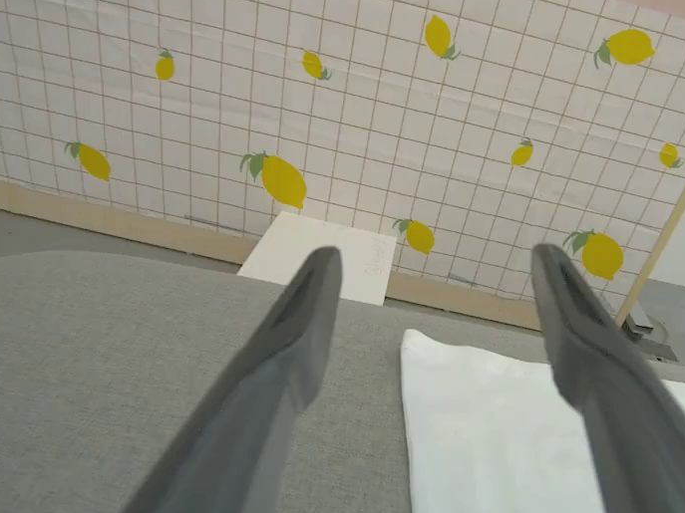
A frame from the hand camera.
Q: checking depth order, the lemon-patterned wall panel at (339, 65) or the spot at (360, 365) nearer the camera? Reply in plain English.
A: The spot at (360, 365) is nearer.
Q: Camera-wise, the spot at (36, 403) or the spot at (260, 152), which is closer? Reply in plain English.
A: The spot at (36, 403) is closer.
